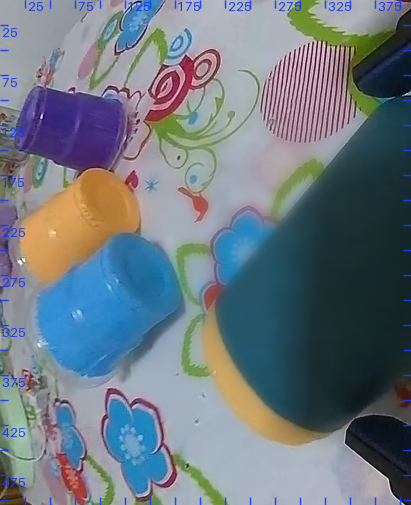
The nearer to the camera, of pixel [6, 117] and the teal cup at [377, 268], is the teal cup at [377, 268].
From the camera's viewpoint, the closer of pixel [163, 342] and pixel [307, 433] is pixel [307, 433].
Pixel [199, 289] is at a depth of 21.6 centimeters.
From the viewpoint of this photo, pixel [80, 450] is 31.9 centimeters away.
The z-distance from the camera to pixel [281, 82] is 18.7 centimeters.
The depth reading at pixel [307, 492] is 15.1 centimeters.
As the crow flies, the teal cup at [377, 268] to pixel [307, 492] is 12.8 centimeters.
